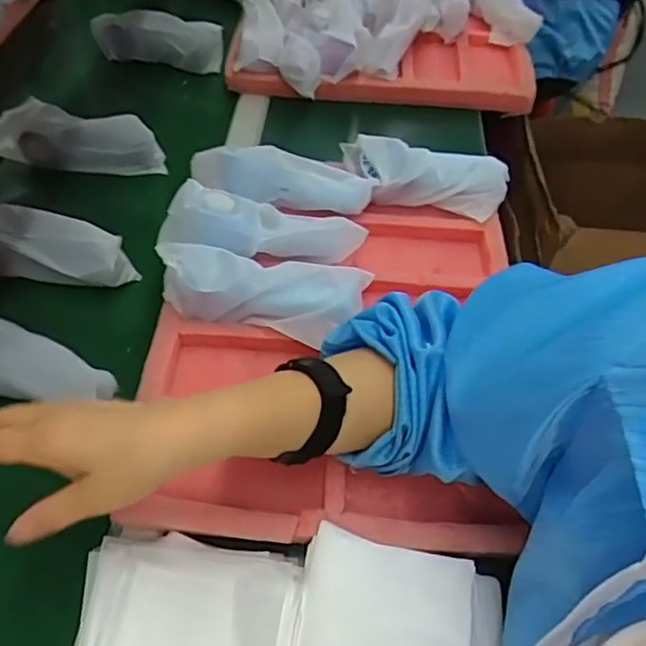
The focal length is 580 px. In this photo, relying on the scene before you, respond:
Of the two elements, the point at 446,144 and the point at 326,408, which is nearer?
the point at 326,408

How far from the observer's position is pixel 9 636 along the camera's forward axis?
0.461 meters

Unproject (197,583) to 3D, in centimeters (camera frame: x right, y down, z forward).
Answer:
(-8.7, 18.1, 40.5)

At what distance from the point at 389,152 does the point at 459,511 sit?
14.67 inches

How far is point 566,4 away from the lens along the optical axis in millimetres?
1305

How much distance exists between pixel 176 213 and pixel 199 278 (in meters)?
0.068

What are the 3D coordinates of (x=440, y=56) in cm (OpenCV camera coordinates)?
(18.8, -42.5, 93.0)

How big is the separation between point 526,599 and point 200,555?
0.726ft

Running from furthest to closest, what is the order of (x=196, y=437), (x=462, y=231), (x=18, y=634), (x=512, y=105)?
(x=512, y=105) → (x=462, y=231) → (x=18, y=634) → (x=196, y=437)

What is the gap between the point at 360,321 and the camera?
44.7 cm

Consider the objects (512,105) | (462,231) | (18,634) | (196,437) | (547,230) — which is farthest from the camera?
(547,230)

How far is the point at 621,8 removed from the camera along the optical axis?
1.475 meters

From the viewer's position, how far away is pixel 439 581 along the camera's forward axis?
406mm

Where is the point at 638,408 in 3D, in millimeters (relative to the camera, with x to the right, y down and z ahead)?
(131, 36, 242)

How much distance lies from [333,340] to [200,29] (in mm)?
576

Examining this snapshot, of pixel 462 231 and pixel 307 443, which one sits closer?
pixel 307 443

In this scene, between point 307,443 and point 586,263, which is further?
point 586,263

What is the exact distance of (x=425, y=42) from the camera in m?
0.905

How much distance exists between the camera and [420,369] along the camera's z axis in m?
0.403

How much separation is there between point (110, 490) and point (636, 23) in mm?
1890

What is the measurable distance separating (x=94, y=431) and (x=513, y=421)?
0.827ft

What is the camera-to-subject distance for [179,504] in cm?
43.2

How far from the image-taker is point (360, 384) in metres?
0.428
